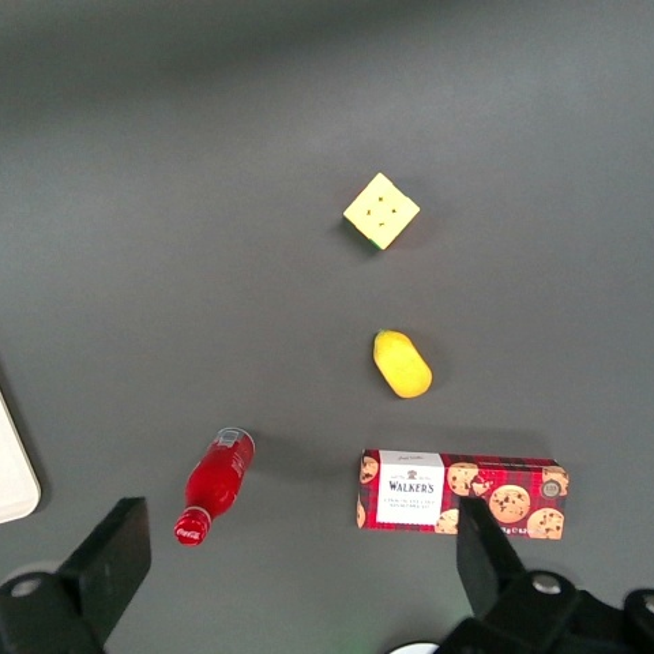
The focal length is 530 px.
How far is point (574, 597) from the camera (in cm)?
9.2
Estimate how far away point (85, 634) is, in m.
0.08
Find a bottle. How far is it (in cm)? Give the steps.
Pixel: (217, 477)
Edge pixels: (190, 475), (235, 498)
Apparent span = sqrt((235 - 190)^2 + (498 - 475)^2) = 51 px
Actual span ≈ 5.1 cm
Distance = focal length * actual span / apparent span = 530 * 5.1 / 51 = 53.0 cm
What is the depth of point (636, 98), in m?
0.57
